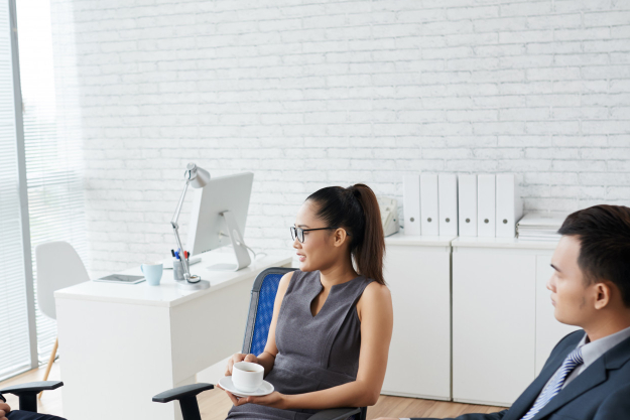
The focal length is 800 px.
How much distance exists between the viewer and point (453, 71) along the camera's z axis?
176 inches

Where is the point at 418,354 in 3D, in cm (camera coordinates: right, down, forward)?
(54, 75, 422)

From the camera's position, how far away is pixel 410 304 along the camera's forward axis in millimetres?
4213

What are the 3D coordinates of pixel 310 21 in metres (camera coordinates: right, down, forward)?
(-0.03, -1.08, 4.72)

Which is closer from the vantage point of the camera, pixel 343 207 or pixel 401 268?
pixel 343 207

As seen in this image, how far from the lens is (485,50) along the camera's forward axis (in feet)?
14.4

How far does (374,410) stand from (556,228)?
125cm

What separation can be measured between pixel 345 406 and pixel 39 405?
248 centimetres

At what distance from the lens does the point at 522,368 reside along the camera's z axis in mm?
4063

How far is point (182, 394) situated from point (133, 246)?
3162 millimetres

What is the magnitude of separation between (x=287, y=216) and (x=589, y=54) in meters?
1.86

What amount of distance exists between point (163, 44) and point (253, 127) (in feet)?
2.67

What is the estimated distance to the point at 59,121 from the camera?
520 centimetres

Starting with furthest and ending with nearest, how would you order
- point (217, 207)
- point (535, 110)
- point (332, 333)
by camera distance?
point (535, 110) > point (217, 207) > point (332, 333)

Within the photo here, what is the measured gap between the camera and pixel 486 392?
163 inches

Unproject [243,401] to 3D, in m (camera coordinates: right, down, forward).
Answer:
(-0.21, 0.55, 2.29)

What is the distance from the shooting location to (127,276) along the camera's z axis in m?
3.63

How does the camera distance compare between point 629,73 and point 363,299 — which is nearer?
point 363,299

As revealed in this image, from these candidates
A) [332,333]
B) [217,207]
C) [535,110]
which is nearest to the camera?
[332,333]

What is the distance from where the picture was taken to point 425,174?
4327 millimetres

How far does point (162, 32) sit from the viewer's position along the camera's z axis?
5074 millimetres

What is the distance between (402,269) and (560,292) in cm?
257
